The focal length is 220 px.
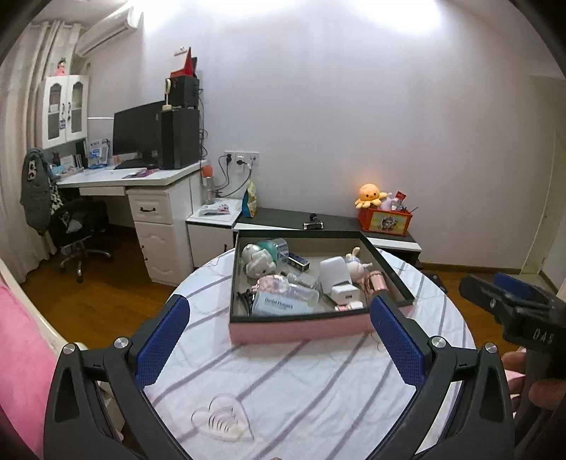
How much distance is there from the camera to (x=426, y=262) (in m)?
1.591

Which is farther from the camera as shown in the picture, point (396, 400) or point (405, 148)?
point (405, 148)

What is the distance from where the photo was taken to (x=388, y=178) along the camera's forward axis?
53.32 inches

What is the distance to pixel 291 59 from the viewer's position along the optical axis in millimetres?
1078

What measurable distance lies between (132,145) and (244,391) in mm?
1707

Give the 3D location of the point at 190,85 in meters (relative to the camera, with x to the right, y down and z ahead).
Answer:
(-0.533, -0.902, 1.030)

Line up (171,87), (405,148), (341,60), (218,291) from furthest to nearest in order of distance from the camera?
1. (405,148)
2. (341,60)
3. (171,87)
4. (218,291)

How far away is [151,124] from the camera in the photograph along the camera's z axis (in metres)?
1.189

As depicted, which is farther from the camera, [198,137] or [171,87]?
[198,137]

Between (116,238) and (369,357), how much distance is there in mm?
2291

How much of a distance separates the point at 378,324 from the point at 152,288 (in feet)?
4.948

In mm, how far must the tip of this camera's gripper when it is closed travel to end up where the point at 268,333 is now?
162

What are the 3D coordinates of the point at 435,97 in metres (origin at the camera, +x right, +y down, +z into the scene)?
(1.135, -0.972, 1.018)

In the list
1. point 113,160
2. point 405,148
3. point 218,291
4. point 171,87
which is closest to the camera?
point 218,291

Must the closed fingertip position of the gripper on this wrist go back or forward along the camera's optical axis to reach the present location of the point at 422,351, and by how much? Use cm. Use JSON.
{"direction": "back", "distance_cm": 7.2}

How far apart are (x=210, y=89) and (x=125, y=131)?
71.8 centimetres

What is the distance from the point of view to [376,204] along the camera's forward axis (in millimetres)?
1241

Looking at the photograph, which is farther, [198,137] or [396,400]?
[198,137]

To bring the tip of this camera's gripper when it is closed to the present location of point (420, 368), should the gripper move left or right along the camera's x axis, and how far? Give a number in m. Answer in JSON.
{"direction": "right", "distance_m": 0.053}

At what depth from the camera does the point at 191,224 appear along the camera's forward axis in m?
1.248

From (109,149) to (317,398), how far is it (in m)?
2.239

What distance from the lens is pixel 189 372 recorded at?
0.712 feet

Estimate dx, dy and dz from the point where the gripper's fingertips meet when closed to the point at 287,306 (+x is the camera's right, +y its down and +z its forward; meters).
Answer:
(0.014, 0.067, 0.157)

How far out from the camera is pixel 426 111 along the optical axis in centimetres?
108.7

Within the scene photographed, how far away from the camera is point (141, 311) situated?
1075 millimetres

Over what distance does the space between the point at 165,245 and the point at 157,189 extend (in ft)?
1.133

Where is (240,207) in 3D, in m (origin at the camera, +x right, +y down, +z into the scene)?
(-0.245, -0.168, 1.413)
